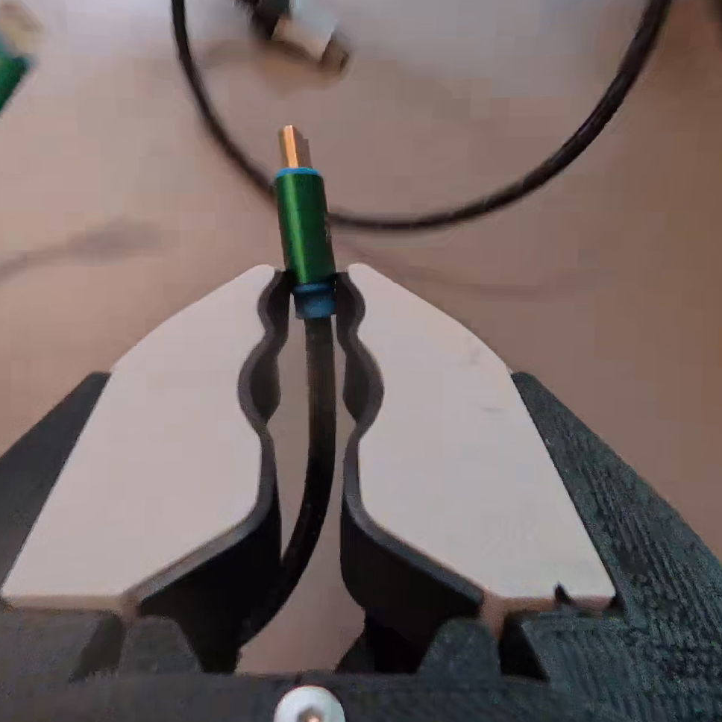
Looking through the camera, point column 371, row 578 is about eight centimetres away.
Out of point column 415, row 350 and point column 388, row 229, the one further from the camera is point column 388, row 229.
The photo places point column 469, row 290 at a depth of twenty-eight centimetres.
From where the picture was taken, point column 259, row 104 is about twenty-seven centimetres away.
